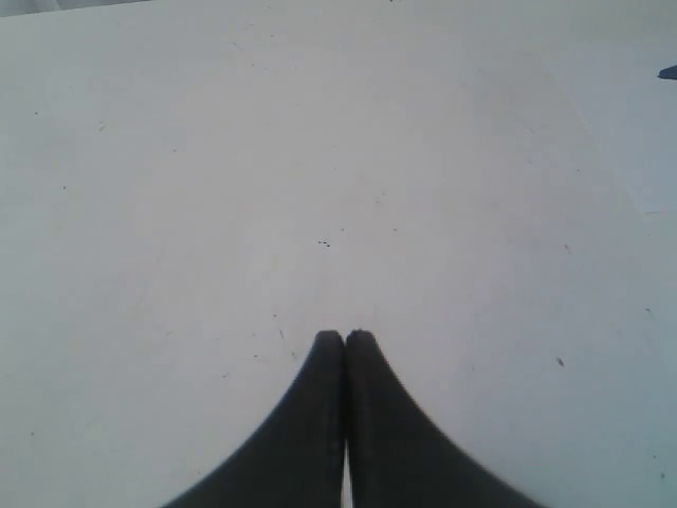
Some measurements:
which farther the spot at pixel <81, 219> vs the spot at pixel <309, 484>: The spot at pixel <81, 219>.
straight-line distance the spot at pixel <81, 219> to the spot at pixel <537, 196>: 285 mm.
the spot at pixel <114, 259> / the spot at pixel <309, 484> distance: 275 mm.
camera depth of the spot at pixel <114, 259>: 306 mm.
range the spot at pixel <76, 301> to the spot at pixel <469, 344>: 208 mm.
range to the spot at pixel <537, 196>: 317 mm.
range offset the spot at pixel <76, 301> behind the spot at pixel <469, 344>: 39 mm.
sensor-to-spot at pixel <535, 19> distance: 495 mm.
